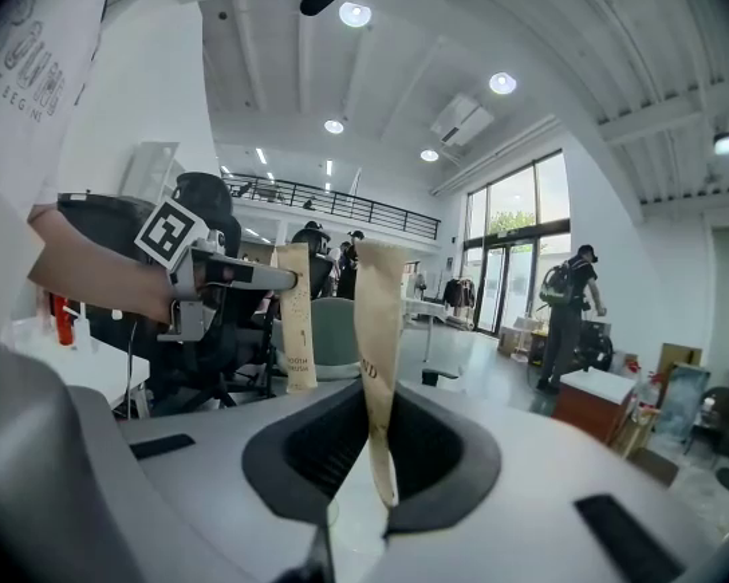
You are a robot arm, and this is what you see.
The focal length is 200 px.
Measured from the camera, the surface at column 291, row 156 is five hundred seventy-four centimetres away.
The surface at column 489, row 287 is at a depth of four hundred fifty-seven centimetres.
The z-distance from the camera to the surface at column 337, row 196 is six hundred eight centimetres.
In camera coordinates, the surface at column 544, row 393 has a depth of one hundred fifty-six centimetres.
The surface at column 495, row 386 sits one hundred eighty centimetres from the camera.
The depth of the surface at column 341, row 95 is four hundred twenty-seven centimetres.
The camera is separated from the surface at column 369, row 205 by six hundred eighteen centimetres.
